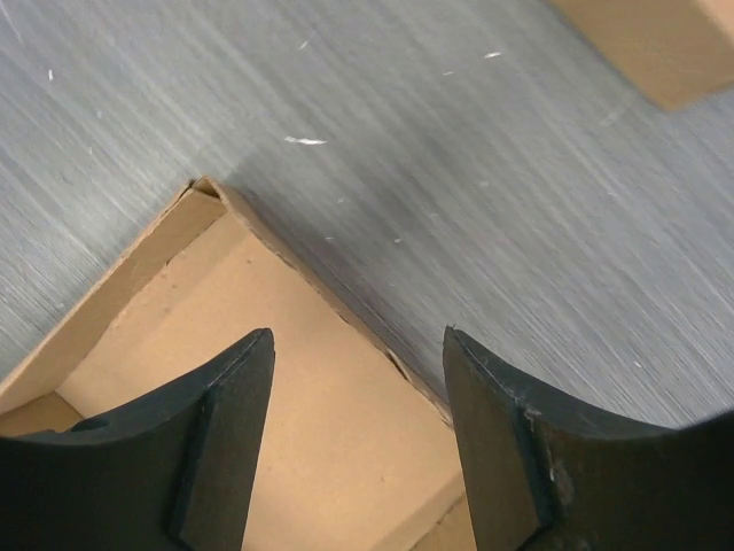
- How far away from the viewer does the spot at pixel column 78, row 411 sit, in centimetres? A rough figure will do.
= 30
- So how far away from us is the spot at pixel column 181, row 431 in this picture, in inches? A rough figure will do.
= 3
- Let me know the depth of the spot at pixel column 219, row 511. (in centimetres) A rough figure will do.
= 9
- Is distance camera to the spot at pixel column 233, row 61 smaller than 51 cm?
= Yes.
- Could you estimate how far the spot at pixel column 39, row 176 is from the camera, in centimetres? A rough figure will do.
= 28
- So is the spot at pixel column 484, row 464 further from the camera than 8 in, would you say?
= No.
